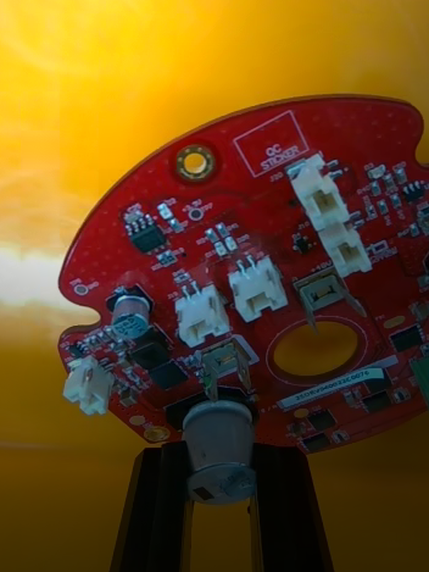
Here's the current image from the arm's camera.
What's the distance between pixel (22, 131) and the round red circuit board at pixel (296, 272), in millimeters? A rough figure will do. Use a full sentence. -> distance from pixel (22, 131) to the round red circuit board at pixel (296, 272) is roughly 63 mm
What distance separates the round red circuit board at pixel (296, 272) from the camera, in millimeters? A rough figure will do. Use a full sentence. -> In this image, the depth of the round red circuit board at pixel (296, 272) is roughly 98 mm.
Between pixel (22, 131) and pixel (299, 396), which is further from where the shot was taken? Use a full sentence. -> Comparing pixel (22, 131) and pixel (299, 396), the more distant object is pixel (299, 396).
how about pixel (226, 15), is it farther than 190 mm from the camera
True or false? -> false
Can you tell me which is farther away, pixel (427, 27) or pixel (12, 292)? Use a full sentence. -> Of pixel (427, 27) and pixel (12, 292), the one with the larger depth is pixel (12, 292).
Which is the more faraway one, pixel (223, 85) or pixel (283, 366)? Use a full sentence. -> Of pixel (223, 85) and pixel (283, 366), the more remote from the camera is pixel (283, 366).
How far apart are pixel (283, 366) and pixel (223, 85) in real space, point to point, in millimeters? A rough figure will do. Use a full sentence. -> Measured in 3D, the distance from pixel (283, 366) to pixel (223, 85) is 65 mm.
